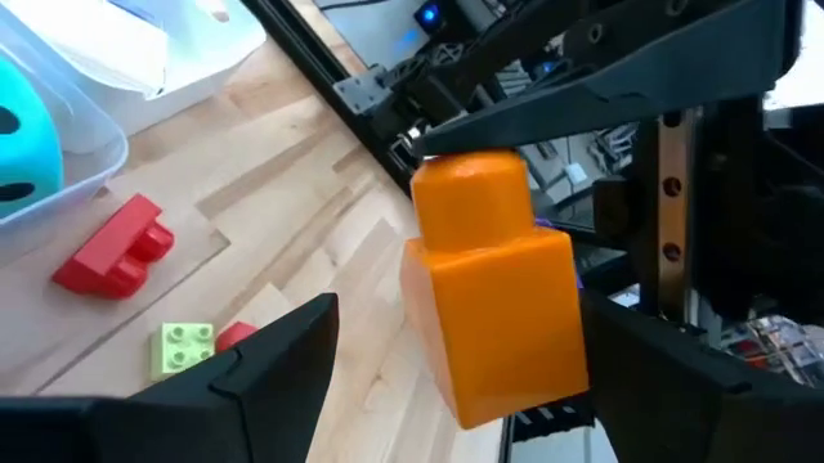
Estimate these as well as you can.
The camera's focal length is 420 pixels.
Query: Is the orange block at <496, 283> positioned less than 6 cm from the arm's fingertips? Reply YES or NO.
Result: YES
